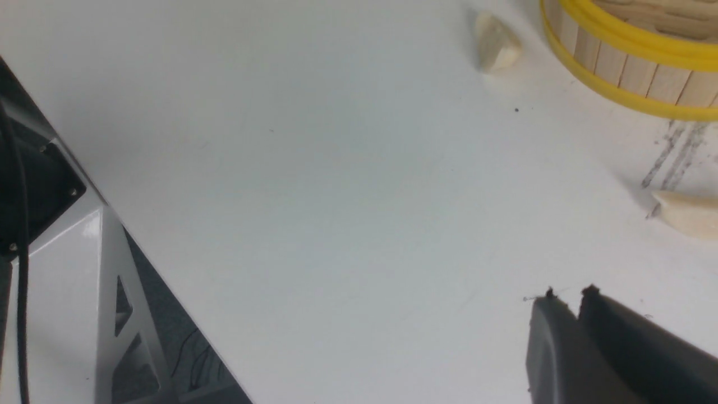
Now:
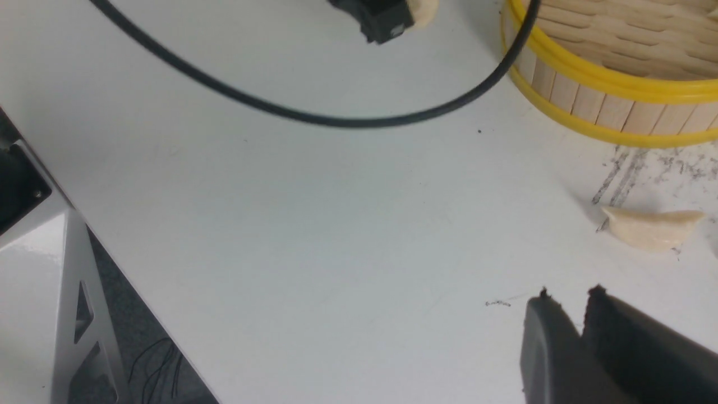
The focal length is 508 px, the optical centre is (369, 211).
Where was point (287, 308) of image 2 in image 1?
[315, 304]
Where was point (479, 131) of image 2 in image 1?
[516, 110]
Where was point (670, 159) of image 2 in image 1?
out of view
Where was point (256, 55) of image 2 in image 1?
[279, 40]
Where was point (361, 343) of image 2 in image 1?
[391, 341]
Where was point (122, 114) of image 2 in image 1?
[149, 107]
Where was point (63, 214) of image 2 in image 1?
[97, 212]
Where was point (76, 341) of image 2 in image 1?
[117, 334]
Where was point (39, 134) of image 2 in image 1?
[72, 131]
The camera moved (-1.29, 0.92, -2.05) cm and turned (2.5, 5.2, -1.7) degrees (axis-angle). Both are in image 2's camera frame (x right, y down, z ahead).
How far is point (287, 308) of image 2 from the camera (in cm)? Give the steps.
Match in image 1: (315, 304)
Lens distortion: small
Without the rotation = (315, 304) rotated by (-2.5, -5.2, 1.7) degrees = (264, 326)
Parallax in x = 264 - 287 = -23 px
Pixels from centre = 264 - 369 = -105 px
Depth = (focal length * move right - pixels from centre * move ahead) / parallax = (508 * (-1.29) - (-105) * (-2.05)) / (-23) = (-655.32 - 215.25) / (-23) = -870.57 / (-23) = 37.9 cm
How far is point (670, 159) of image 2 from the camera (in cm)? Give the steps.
Match in image 1: out of view, so can't triangulate
Depth ~ 36.8 cm
